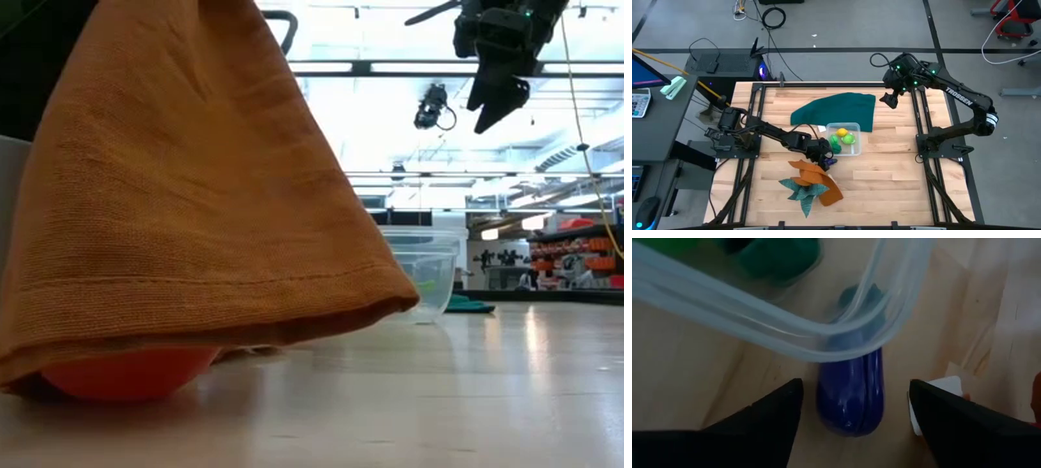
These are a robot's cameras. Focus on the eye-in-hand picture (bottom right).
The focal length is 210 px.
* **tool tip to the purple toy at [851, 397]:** 1.7 cm
